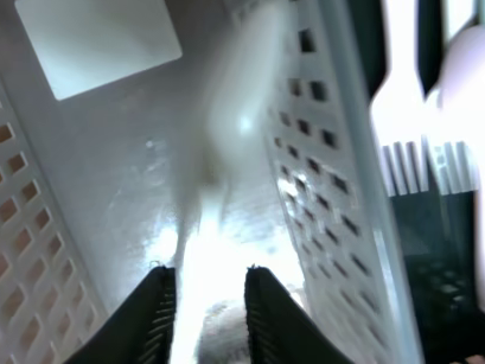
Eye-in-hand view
### Looking through the wrist camera, do I go up or down to face the blurred white utensil seen at (231, 115) head-on?
up

### How far forward of the tool tip is the blurred white utensil seen at (231, 115), along the tool axis, in centimetres?
around 9.1 cm

### My fingers vs the blurred white utensil seen at (231, 115): how far apart, left to right, in centimetres?
right: 1.2 cm

